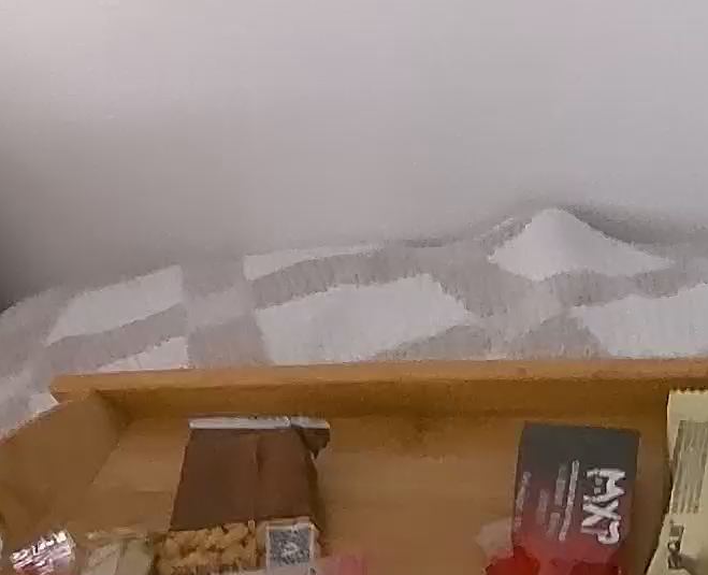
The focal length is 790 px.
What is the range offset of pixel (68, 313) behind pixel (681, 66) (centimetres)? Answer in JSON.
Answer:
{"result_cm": 10.8}
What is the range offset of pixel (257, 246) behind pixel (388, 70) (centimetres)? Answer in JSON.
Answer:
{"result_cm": 8.5}
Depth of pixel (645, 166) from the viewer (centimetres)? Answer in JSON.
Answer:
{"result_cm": 42.7}
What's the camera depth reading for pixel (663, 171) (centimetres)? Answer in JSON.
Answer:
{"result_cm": 42.5}
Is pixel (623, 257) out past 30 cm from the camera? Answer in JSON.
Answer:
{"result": true}
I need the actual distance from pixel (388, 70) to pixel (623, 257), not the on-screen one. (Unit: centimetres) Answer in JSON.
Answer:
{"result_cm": 17.0}
